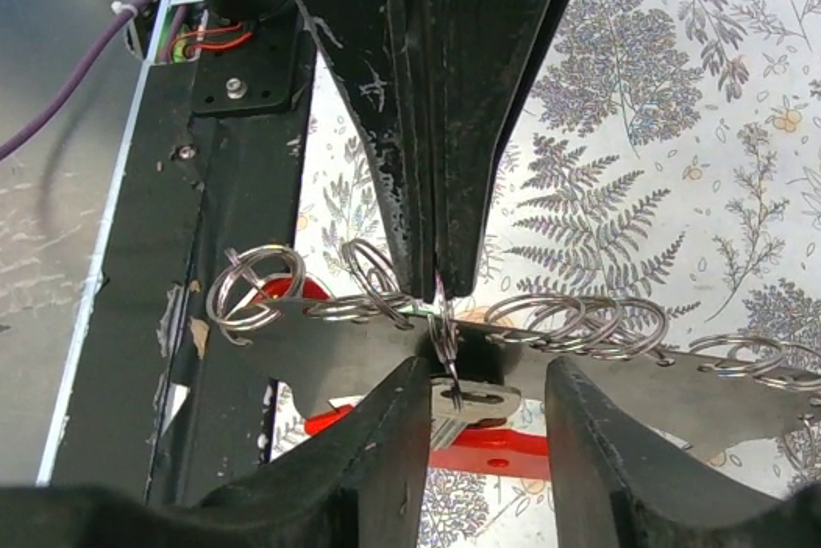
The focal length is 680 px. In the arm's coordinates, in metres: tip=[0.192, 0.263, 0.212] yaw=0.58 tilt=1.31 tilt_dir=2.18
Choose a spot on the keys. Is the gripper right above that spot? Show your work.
Keys: at (475, 403)
Going straight down, the gripper lands at: (492, 385)
Offset right in the image ≈ -0.005 m
Offset up in the image ≈ -0.002 m
Image right, in the arm's axes = (cos(yaw), sin(yaw)) = (cos(0.58), sin(0.58)) = (0.836, 0.548)
Image up, in the arm's axes = (-sin(yaw), cos(yaw)) = (-0.548, 0.836)
Move = offset right × image right + offset up × image up = -0.005 × (0.836, 0.548) + (-0.002) × (-0.548, 0.836) = (-0.003, -0.004) m
New position = tip + move = (0.192, 0.263) + (-0.003, -0.004) = (0.189, 0.259) m
Length of the move = √((-0.003)² + (-0.004)²) = 0.005 m
Lined up (within 0.02 m)? 0.005 < 0.02, so yes
